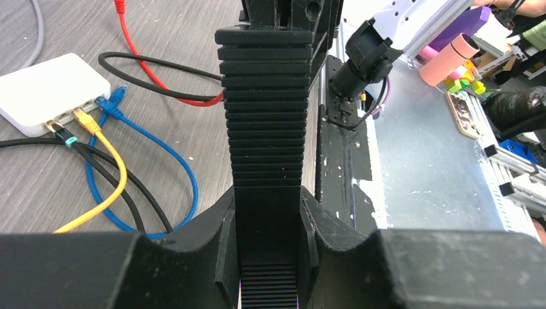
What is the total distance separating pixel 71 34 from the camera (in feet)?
1.268

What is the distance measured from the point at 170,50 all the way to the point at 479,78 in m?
0.967

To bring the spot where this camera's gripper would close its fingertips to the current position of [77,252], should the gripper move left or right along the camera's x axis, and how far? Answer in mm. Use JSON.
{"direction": "left", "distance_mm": 20}

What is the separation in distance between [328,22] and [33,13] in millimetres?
423

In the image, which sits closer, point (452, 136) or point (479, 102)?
point (452, 136)

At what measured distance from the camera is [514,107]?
294.7cm

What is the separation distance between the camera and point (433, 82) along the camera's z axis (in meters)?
0.788

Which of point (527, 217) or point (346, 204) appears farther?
point (527, 217)

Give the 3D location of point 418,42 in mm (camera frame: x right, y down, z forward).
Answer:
(402, -309, 759)

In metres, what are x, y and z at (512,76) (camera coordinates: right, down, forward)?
(3.528, -1.147, 4.043)

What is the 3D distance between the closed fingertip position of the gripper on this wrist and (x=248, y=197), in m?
0.048

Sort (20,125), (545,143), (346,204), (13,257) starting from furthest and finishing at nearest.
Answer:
1. (545,143)
2. (346,204)
3. (20,125)
4. (13,257)

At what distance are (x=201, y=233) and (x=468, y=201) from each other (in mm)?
678

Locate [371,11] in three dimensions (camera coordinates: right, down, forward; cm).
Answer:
(26.8, -38.7, 74.7)

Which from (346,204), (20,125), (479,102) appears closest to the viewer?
(20,125)

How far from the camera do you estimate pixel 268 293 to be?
0.118 metres

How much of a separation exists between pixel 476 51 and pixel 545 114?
2940 mm

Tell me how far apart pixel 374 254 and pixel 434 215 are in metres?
0.572

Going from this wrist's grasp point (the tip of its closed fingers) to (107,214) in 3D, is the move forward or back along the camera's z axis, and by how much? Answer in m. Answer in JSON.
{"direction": "forward", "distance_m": 0.145}

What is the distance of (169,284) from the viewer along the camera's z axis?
0.162ft

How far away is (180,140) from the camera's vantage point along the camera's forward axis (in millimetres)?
378

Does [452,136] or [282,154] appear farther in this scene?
[452,136]

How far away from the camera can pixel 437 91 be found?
0.797 meters

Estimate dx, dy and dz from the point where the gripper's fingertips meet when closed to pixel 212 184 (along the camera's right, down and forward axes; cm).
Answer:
(-7.6, 2.1, 21.7)

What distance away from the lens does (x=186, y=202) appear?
1.115 ft

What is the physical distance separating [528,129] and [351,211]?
354.9 centimetres

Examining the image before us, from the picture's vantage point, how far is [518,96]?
2962mm
